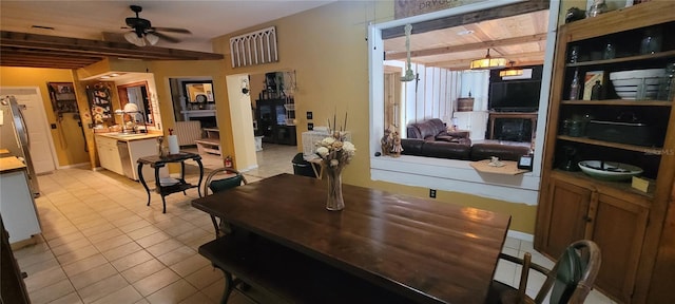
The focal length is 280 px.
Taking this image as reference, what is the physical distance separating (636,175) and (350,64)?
2.66 m

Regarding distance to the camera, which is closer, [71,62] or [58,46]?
[58,46]

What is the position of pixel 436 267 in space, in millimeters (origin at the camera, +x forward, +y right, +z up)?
(1133, 404, -473)

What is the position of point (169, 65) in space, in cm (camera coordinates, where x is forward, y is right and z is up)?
(504, -306, 157)

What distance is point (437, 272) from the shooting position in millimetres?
1100

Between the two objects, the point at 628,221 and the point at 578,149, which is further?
the point at 578,149

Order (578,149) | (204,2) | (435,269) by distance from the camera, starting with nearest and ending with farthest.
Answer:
(435,269) < (578,149) < (204,2)

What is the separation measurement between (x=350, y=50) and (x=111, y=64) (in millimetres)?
4118

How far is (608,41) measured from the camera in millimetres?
2094

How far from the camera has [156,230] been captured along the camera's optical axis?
10.4 ft

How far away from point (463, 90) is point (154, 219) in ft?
29.3

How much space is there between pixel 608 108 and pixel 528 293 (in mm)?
1562

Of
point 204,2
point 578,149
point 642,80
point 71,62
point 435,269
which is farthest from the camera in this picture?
point 71,62

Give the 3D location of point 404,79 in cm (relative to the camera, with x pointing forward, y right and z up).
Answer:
(296, 72, 77)

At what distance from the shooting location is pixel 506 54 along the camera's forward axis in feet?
21.1

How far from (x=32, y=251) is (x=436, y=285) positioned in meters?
3.98

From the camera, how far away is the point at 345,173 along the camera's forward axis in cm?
369

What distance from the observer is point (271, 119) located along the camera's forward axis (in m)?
8.97

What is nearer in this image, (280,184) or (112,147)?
(280,184)

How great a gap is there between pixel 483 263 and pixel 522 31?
428 cm

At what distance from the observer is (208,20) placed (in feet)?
12.6

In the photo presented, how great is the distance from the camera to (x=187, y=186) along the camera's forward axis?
3.96 m

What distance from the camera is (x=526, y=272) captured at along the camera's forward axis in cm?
120
